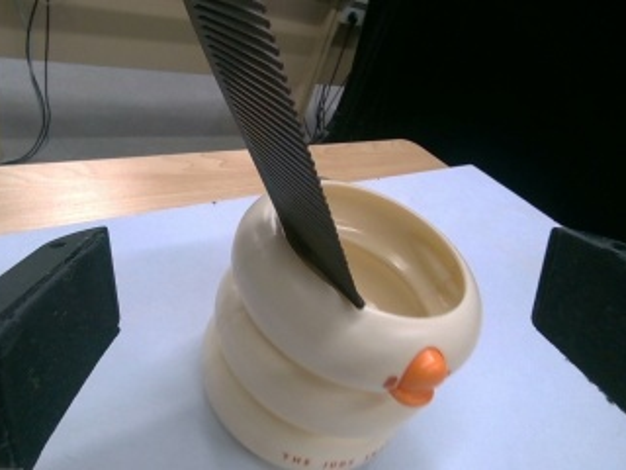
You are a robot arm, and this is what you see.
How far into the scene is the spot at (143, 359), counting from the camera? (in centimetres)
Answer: About 20.4 cm.
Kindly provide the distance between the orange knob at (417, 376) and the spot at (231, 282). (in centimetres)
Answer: It's about 8.1 cm.
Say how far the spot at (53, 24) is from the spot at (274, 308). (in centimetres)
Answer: Looks like 138.5 cm.
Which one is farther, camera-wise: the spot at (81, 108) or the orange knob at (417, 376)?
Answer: That would be the spot at (81, 108).
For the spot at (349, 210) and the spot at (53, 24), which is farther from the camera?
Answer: The spot at (53, 24) sits farther back.
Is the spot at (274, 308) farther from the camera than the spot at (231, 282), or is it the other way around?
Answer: Probably the spot at (231, 282).
